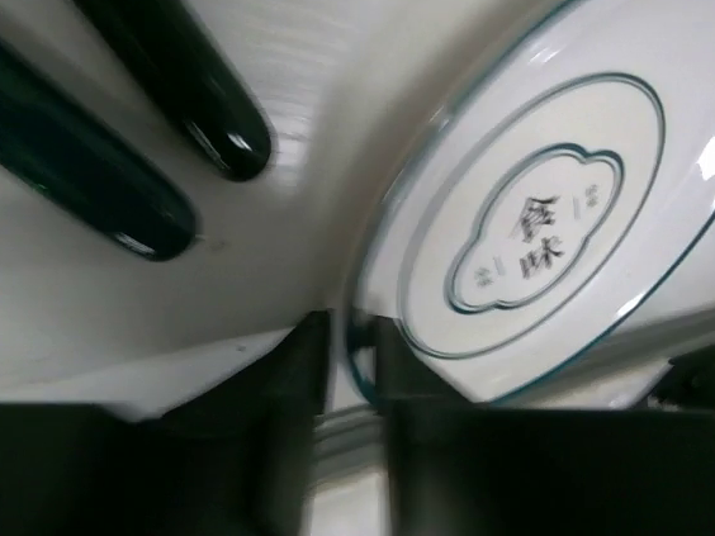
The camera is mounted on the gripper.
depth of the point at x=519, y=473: 31 mm
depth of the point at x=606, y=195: 180 mm
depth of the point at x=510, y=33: 117 mm
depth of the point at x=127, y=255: 108 mm
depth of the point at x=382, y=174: 127 mm
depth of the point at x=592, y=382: 332 mm
